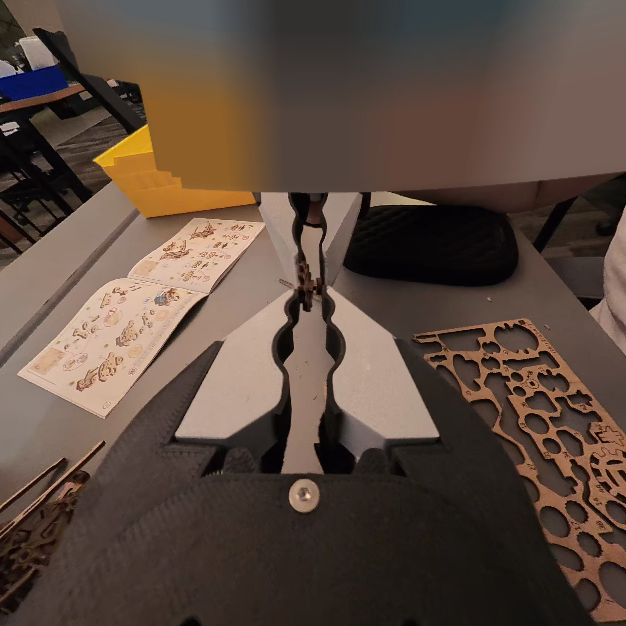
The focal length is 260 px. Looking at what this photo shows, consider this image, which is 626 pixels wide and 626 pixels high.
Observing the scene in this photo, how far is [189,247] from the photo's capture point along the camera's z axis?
1.257ft

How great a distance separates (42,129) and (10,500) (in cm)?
662.2

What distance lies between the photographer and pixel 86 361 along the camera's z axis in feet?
0.882

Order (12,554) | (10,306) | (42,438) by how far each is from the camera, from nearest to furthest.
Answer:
(12,554) → (42,438) → (10,306)

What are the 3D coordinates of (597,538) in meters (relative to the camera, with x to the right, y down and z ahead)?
(0.147, 0.116, 0.135)

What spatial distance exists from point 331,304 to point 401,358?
0.041m

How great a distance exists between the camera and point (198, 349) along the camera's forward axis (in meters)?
0.260

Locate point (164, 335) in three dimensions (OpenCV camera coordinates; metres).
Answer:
(-0.153, 0.024, 0.271)

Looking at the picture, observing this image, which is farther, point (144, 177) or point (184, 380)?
point (144, 177)

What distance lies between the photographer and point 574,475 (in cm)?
15.5

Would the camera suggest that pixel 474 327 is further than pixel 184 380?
Yes

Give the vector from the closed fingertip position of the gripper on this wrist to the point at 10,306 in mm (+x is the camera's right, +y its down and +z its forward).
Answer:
(-409, 6, 203)

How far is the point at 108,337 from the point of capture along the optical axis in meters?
0.283

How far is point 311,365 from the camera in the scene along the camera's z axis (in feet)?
0.754

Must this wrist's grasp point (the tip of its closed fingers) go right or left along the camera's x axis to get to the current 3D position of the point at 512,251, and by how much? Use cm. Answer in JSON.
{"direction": "right", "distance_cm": 19.8}

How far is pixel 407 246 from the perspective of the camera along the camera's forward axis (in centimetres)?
28.5

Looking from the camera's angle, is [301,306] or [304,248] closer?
[301,306]

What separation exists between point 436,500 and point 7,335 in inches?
18.67

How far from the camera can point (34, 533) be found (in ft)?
0.488

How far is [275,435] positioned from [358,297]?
0.214 metres

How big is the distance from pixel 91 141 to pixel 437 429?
6.154 m

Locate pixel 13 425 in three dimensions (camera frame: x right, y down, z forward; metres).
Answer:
(-0.267, 0.100, 0.234)

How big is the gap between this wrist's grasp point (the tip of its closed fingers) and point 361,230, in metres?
0.194

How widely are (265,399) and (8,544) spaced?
0.183 meters

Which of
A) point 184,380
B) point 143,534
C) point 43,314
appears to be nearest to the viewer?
point 143,534

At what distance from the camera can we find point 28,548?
5.54 inches

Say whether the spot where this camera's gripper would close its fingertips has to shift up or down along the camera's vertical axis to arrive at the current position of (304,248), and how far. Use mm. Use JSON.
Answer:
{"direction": "up", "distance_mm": 71}
